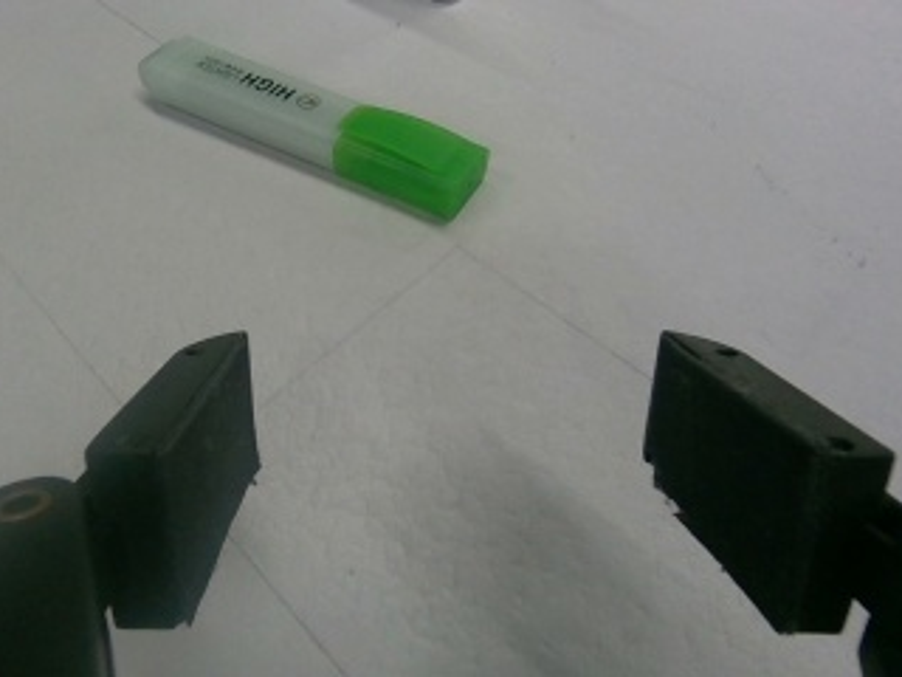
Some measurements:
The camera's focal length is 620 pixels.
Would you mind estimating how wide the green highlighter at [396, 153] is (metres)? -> 0.022 metres
